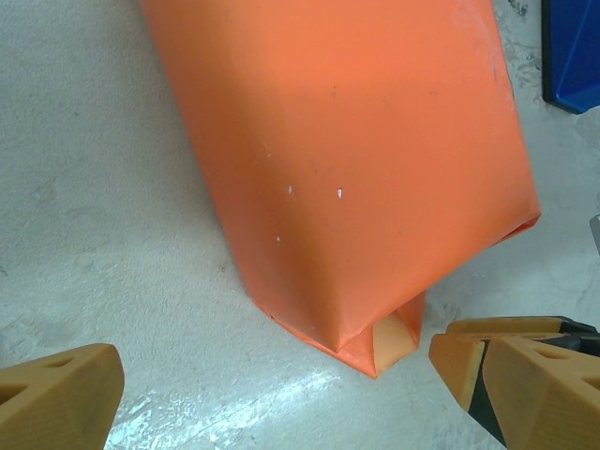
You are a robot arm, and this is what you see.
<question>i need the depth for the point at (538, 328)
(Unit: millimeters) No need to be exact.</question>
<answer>209</answer>
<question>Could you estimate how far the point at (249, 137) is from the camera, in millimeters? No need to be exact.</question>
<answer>121</answer>
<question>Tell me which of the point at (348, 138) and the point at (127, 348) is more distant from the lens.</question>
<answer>point at (127, 348)</answer>
